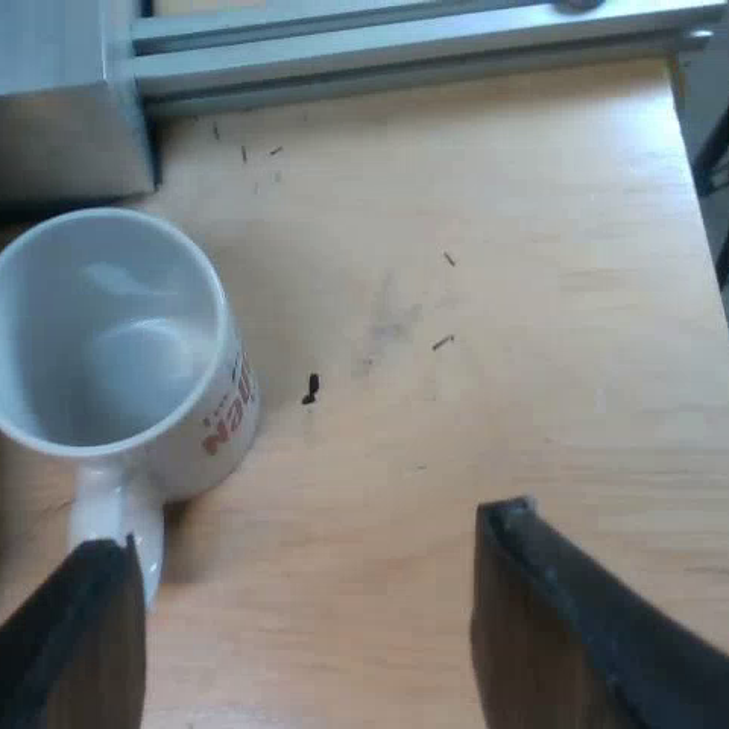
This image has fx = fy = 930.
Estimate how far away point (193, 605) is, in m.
0.350
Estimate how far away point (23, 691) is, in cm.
8.0
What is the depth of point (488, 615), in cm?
11.1
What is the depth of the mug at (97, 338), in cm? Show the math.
Real size ≈ 11.3 cm
Opposite edges: (27, 231), (198, 491)
Size in pixels = sqrt((198 - 27)^2 + (491 - 231)^2) = 311 px
Distance = focal length * real size / size in pixels = 930 * 11.3 / 311 = 33.8 cm
